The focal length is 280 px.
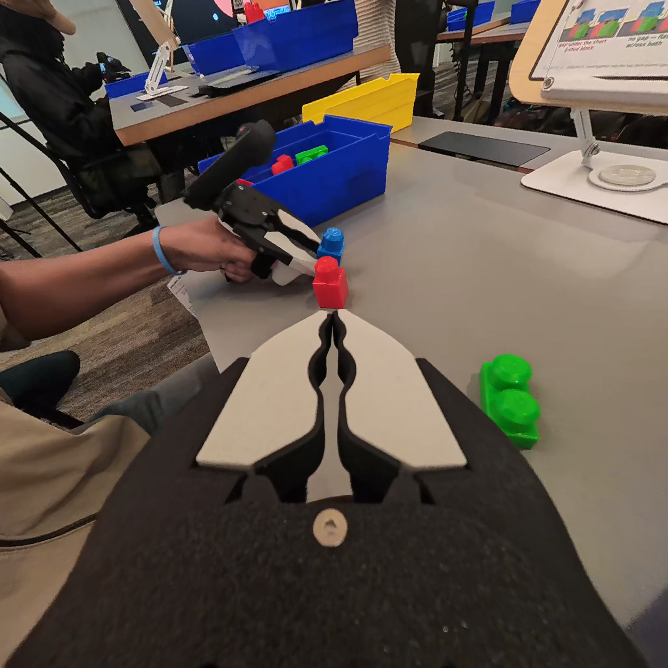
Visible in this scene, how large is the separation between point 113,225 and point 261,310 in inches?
127.03

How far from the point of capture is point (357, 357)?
0.095 meters

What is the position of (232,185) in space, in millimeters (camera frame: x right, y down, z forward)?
(-120, -175, 329)

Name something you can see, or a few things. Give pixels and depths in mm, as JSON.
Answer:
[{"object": "table", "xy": [506, 253], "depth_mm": 357}, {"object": "blue bin", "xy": [325, 188], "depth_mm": 451}, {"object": "green block", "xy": [509, 399], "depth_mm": 198}]

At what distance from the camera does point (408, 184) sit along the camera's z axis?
1.744ft

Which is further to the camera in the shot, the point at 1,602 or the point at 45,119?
the point at 45,119

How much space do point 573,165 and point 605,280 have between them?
0.295 metres

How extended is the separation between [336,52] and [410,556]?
1.119 m

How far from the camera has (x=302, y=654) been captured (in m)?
0.037

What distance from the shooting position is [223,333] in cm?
35.2

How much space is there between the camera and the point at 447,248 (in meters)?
0.385

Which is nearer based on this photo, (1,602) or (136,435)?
(1,602)

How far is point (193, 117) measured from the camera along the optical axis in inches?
25.54

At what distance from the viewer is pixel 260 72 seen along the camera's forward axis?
2.401 feet

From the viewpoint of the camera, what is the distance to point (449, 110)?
9.933ft

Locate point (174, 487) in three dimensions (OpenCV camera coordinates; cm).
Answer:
(-3.3, 3.2, 5.9)

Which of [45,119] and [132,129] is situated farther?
[45,119]

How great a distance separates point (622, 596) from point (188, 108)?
94.9cm
